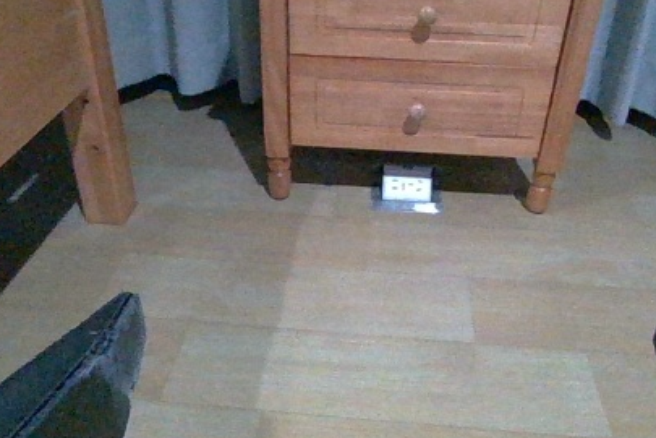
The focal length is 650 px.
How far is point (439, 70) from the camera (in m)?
0.890
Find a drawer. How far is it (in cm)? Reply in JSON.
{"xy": [489, 10], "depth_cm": 84.5}
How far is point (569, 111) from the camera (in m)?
0.899
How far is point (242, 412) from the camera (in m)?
0.696
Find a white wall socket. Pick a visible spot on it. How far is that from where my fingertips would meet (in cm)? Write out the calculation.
Where the fingertips would meet: at (396, 322), depth ≈ 10.2 cm
White wall socket: at (407, 184), depth ≈ 103.9 cm
Ahead = object depth − fingertip depth = 103.9 − 10.2 = 93.7 cm
Right of the fingertips ≈ 10.0 cm
Down from the fingertips ≈ -2.5 cm
Total distance = √(ahead² + right² + down²) = √(93.7² + 10.0² + (-2.5)²) = 94.3 cm
